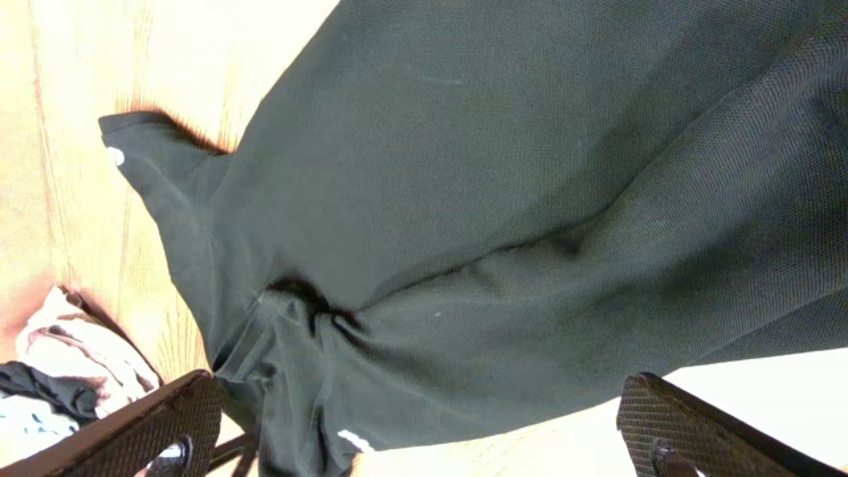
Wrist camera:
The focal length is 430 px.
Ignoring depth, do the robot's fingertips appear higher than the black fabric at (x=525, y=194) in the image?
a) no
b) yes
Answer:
a
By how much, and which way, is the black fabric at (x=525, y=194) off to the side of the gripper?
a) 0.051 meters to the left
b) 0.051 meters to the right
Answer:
b
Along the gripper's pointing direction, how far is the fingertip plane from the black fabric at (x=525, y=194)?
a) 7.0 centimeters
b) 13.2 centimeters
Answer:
b
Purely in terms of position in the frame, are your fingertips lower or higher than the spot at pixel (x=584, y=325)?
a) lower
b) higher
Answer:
a
